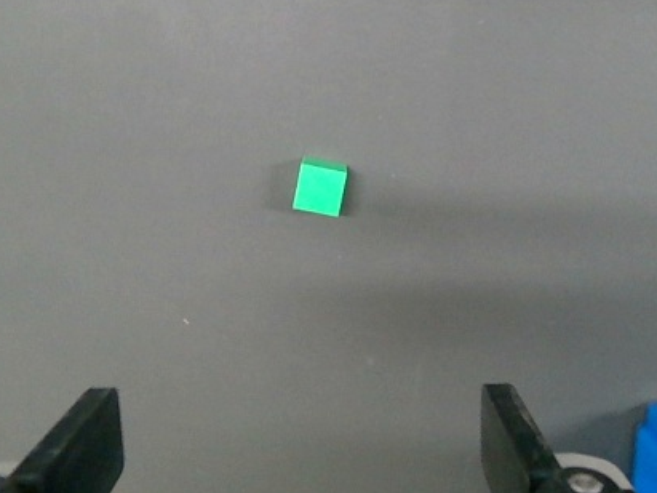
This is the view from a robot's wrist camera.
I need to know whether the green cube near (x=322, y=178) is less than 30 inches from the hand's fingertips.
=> yep
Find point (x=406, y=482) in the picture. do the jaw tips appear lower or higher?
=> higher
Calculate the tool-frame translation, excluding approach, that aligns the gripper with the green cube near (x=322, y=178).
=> 0.2 inches to the left / 1.8 inches up
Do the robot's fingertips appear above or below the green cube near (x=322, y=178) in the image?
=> below
